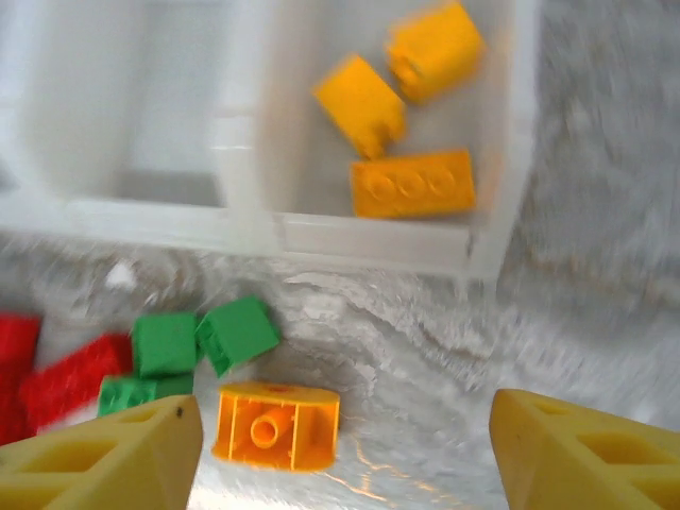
**If I exchange the positions of the orange brick at <430, 185> and the orange lego at <272, 425>, which way does the orange brick at <430, 185> travel in this photo, left or right?**
Left

**If you removed whichever of the orange lego at <272, 425> or the orange brick at <430, 185> is further right in the image, which would remain?**
The orange lego

